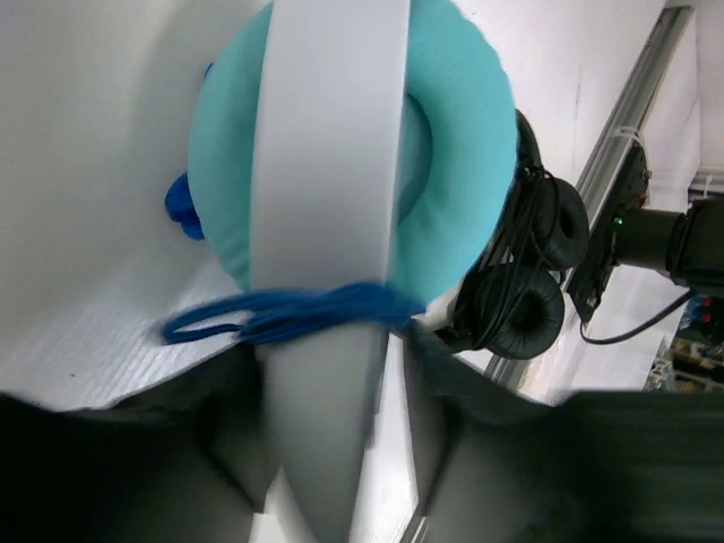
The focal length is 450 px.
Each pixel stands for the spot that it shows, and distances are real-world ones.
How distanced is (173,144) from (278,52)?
0.08m

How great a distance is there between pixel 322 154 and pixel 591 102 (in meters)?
0.40

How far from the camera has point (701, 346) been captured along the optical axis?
151.56 inches

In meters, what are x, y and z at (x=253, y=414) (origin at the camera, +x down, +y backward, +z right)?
(0.032, -0.101, -0.025)

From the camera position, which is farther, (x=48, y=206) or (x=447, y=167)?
(x=48, y=206)

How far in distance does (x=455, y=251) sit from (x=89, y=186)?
0.12m

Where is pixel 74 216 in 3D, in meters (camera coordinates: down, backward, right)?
(-0.020, -0.146, -0.096)

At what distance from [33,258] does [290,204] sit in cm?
9.8

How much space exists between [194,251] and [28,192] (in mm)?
57

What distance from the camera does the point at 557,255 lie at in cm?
30.4

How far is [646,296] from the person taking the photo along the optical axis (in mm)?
684

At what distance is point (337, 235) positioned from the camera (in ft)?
0.33

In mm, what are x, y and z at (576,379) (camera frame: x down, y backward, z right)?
(125, -529, 257)

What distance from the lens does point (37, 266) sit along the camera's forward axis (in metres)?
0.14

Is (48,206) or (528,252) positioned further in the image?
(528,252)

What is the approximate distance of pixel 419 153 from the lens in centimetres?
12.3

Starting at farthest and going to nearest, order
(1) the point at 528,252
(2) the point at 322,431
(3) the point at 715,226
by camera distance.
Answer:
(3) the point at 715,226 > (1) the point at 528,252 > (2) the point at 322,431

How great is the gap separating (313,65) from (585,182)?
40.9 cm

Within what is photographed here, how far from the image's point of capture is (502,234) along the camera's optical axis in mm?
307

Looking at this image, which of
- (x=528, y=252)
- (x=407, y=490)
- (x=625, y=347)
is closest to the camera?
(x=528, y=252)

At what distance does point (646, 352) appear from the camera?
762 mm

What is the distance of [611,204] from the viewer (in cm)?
46.5

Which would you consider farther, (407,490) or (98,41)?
(407,490)
